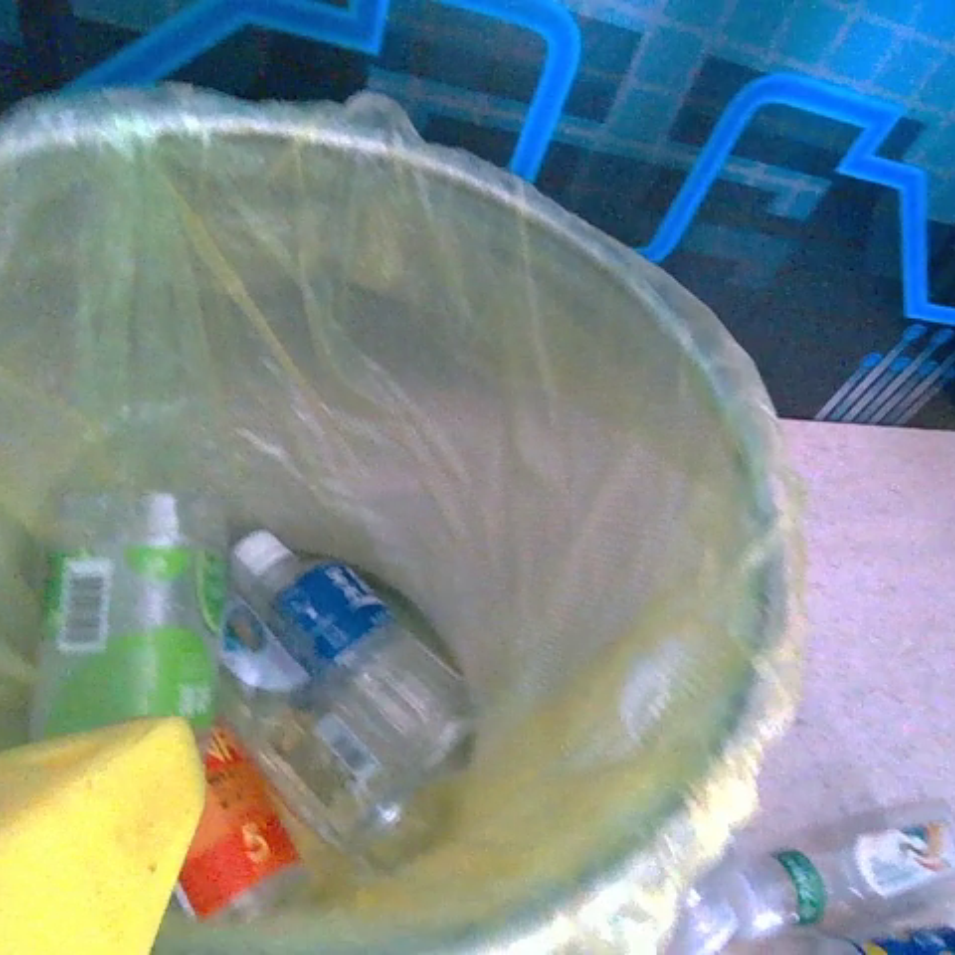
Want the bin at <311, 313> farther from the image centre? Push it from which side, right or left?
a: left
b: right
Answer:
b: right
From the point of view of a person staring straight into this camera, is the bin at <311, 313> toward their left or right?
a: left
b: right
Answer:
b: right
